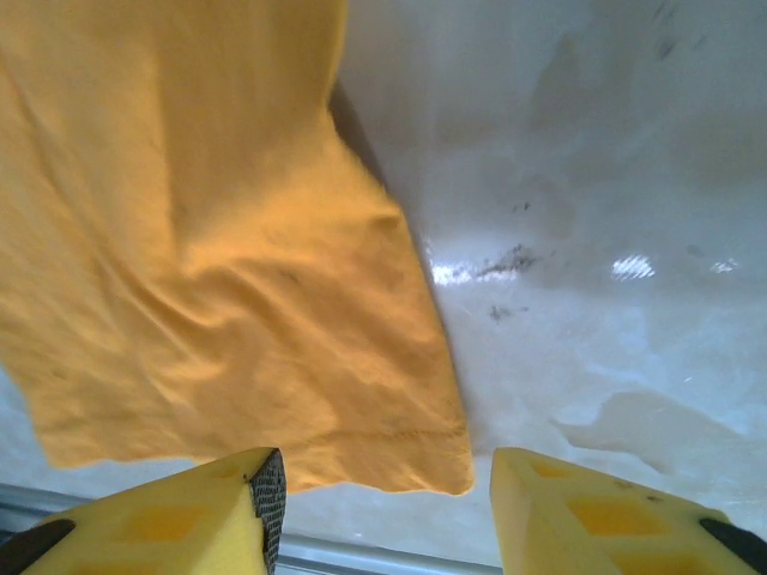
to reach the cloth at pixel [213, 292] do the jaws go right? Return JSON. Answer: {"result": false}
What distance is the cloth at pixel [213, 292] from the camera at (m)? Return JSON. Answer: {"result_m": 0.153}
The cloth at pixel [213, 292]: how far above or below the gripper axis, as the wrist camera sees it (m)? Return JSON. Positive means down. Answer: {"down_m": -0.006}
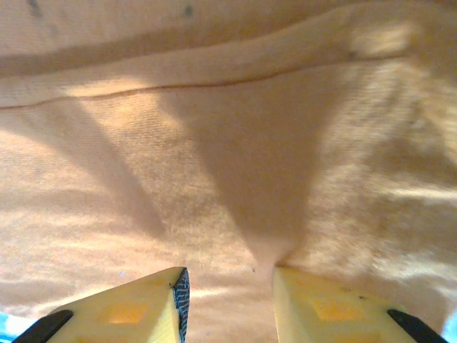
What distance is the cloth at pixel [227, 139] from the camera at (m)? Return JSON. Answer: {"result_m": 0.070}
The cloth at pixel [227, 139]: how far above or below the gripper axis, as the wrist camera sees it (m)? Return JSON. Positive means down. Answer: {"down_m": -0.050}
